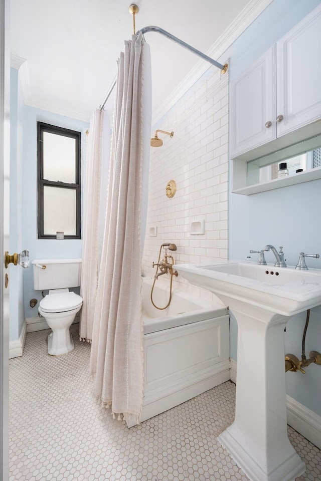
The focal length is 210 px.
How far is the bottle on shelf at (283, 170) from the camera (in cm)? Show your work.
Edge pixels: (283, 162), (283, 177)
Actual size ≈ 8.8 cm
Apparent size = 177 - 162 = 15 px
Depth = focal length × actual size / apparent size = 210 × 8.8 / 15 = 123.2 cm
